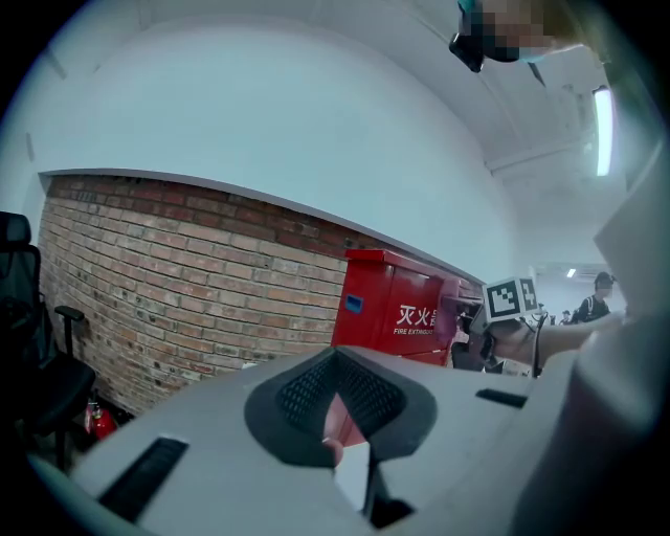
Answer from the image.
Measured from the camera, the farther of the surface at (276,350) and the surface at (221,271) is the surface at (276,350).
